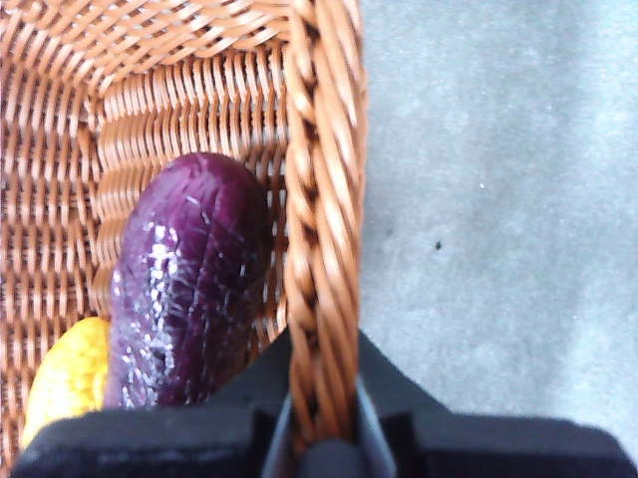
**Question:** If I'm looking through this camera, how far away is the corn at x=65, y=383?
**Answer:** 18.4 centimeters.

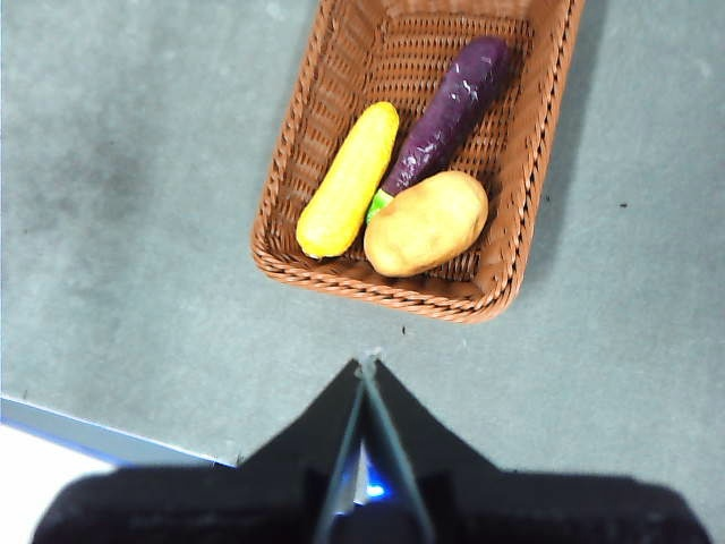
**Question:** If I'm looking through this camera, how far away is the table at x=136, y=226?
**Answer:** 47.1 centimeters.

